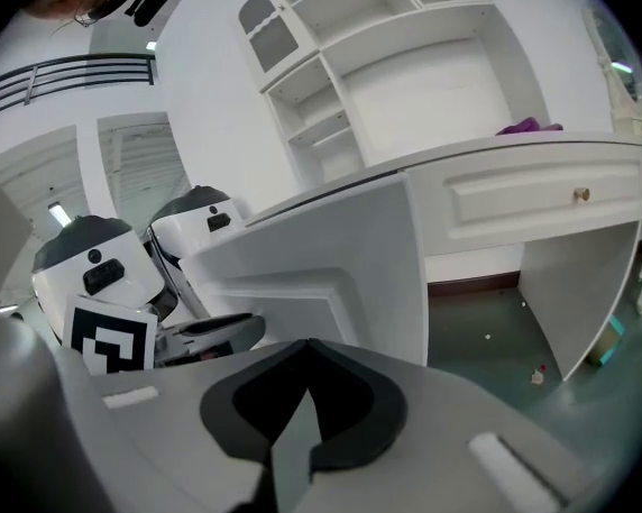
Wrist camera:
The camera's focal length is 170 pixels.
(1) Can you measure point [319, 153] to point [468, 286]? Use inches.
Solution: 42.8 inches
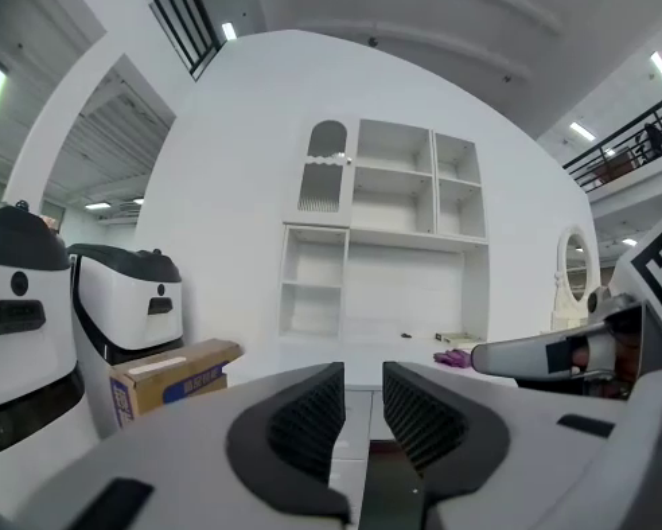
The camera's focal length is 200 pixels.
(2) Can you measure point [518, 371] to point [185, 287]? Use inches.
Solution: 57.2 inches
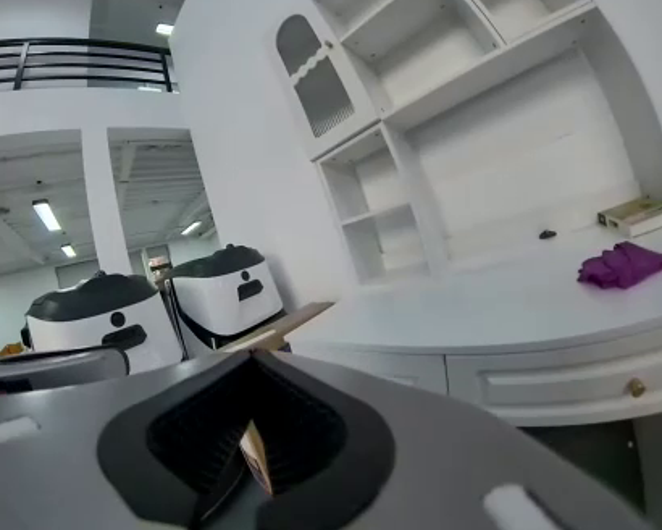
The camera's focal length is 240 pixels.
(3) Can you measure point [383, 304] to point [464, 278]? Use inches.
Solution: 8.9 inches
